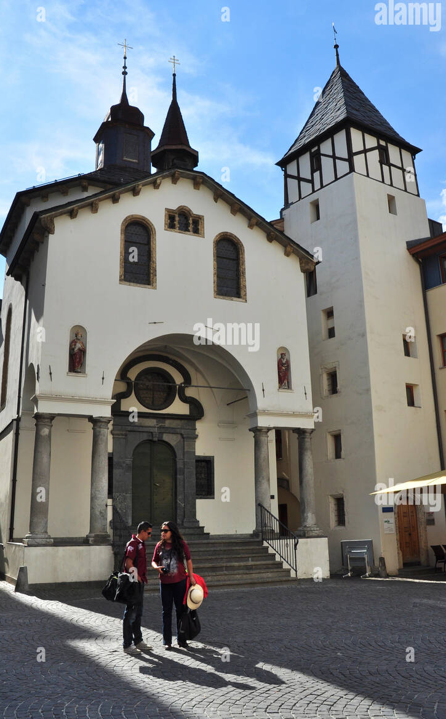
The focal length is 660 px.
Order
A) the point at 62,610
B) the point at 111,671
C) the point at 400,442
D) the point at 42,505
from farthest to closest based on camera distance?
1. the point at 400,442
2. the point at 42,505
3. the point at 62,610
4. the point at 111,671

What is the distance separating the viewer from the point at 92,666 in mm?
7248

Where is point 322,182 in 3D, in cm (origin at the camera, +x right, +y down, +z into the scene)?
(400, -711, 2643)

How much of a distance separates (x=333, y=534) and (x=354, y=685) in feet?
56.8

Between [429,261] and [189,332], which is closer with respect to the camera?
[189,332]

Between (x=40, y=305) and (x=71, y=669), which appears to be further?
(x=40, y=305)

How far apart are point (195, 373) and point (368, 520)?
7555mm

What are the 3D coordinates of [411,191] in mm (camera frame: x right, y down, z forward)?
(7726, -6883, 26893)

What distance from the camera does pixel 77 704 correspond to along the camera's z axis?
5.74 m

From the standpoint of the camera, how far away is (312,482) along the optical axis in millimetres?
19275

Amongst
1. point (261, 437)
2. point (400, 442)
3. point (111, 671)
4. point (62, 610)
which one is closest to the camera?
point (111, 671)

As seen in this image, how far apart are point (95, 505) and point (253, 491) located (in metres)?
7.11

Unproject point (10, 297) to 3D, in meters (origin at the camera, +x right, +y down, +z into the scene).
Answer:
(-7.79, -2.29, 24.14)

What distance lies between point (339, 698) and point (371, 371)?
17624 mm

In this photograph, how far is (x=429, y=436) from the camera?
23.8m

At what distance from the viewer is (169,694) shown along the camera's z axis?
19.7 ft

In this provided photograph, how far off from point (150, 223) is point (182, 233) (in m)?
1.01

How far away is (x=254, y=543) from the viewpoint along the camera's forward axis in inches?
709

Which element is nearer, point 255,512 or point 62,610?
point 62,610

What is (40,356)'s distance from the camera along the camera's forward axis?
16245 mm

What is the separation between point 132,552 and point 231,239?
13501mm

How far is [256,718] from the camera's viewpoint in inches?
206

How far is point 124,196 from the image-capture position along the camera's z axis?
18530 millimetres
